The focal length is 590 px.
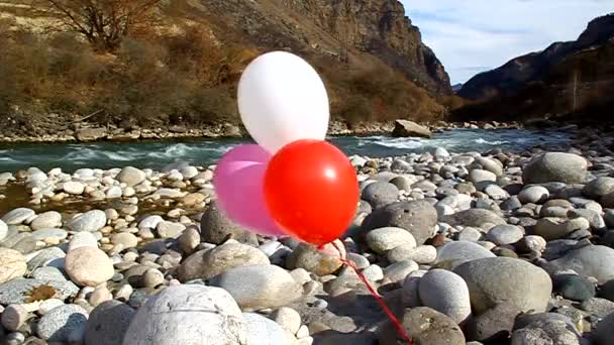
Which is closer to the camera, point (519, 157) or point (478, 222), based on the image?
point (478, 222)

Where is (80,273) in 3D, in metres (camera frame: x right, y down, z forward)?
(-1.82, 0.81, 4.74)

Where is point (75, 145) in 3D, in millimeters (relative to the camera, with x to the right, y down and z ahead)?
(-7350, -849, 18750)

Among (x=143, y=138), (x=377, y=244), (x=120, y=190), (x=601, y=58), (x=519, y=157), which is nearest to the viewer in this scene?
(x=377, y=244)

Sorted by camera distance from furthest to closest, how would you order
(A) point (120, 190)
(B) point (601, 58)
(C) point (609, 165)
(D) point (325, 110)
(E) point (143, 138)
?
(B) point (601, 58) → (E) point (143, 138) → (C) point (609, 165) → (A) point (120, 190) → (D) point (325, 110)

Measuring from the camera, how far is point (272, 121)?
2.74 meters

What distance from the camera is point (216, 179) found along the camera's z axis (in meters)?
3.04

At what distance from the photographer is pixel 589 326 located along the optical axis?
3.76 metres

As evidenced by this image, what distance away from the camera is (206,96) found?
26531 mm

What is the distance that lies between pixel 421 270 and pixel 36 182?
7.80 m

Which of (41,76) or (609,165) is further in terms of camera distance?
(41,76)

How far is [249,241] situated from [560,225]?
3.20 metres

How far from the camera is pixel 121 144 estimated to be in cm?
1950

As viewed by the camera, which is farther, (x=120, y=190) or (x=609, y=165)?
(x=609, y=165)

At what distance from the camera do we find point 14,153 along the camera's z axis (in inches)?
629

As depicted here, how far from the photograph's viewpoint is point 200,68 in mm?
33062

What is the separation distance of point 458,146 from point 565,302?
60.1 feet

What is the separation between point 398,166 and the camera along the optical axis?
12.6 m

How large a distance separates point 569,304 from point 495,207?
3.77m

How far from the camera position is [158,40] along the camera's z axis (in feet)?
114

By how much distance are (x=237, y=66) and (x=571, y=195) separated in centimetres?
2822

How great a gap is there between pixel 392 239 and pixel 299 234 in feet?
9.81

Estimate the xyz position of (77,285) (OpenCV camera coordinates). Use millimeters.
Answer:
(-1838, 909, 4730)
